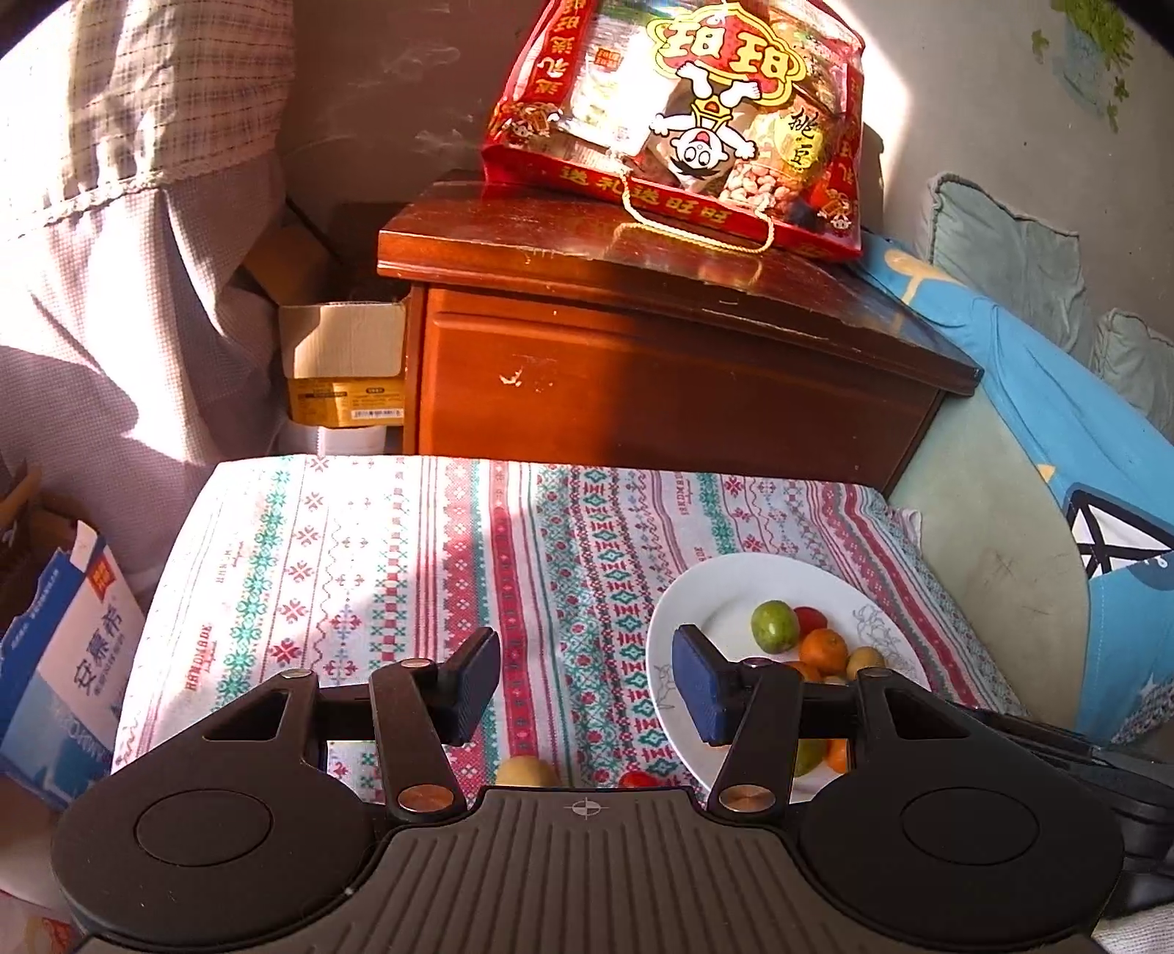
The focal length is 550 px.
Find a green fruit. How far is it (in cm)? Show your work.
Position in the image: (772, 624)
Edges: (752, 635), (797, 617)
Apparent size = √((797 − 752)² + (635 − 617)²) = 48 px
True size ≈ 2.9 cm
Distance from the camera = focal length × true size ÷ apparent size = 550 × 2.9 ÷ 48 = 33.2 cm
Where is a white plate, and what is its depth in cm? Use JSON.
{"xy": [715, 594], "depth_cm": 34.1}
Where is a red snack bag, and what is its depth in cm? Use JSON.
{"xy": [719, 117], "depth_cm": 40.9}
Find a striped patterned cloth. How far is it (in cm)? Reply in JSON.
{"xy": [340, 568], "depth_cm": 30.3}
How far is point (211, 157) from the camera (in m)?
0.298
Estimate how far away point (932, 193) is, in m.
0.500
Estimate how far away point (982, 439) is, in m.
0.393
